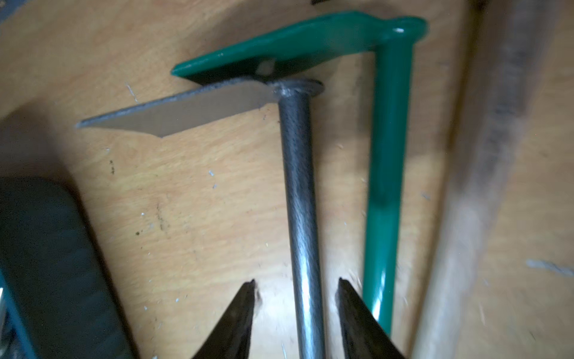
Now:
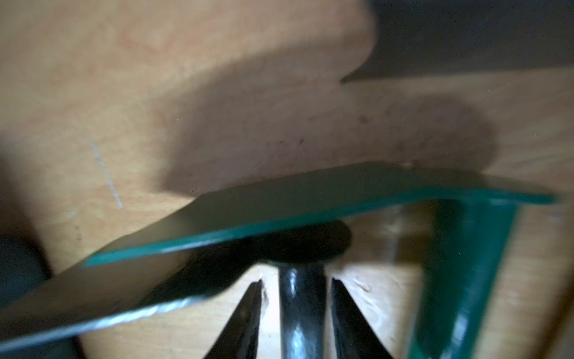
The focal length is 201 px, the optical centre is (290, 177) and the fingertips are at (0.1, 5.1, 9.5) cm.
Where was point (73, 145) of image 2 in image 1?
[111, 90]
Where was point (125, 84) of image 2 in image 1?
[158, 32]
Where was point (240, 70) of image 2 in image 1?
[245, 8]
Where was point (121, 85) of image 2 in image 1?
[154, 34]
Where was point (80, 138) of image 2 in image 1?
[118, 83]
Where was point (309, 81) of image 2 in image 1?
[291, 7]
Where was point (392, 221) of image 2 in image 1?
[353, 93]
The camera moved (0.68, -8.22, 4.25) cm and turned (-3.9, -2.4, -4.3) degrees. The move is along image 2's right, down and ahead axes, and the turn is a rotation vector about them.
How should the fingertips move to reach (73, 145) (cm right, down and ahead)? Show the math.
In image 1: (111, 90)
Lens distortion: small
Corrected for the turn = (111, 90) rotated by (3.9, 2.4, 4.3) degrees = (127, 64)
Parallax in y = 64 − 145 = -81 px
Pixels from centre = 64 − 177 = -113 px
Depth = (focal length × move down − pixels from centre × move ahead) / parallax = (201 × (-8.22) − (-113) × 4.25) / (-81) = (-1652.22 − (-480.25)) / (-81) = -1171.97 / (-81) = 14.5 cm
Right of the camera ≈ -15.7 cm
Down from the camera ≈ -2.1 cm
From the fingertips = (right, down, depth) − fingertips = (-15.7, -2.1, 14.5) − (0.1, 5.1, 9.5) = (-15.8, -7.2, 5.0) cm
Would the fingertips close on that exact spot? no
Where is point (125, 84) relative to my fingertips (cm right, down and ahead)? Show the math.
In image 1: (158, 32)
Lens distortion: small, but non-square pixels can throw off triangulation
Depth ≈ 12.9 cm
Right of the camera ≈ -10.6 cm
Down from the camera ≈ -5.6 cm
From the fingertips = (right, down, depth) − fingertips = (-10.6, -5.6, 12.9) − (0.1, 5.1, 9.5) = (-10.7, -10.7, 3.4) cm
Would the fingertips close on that exact spot? no
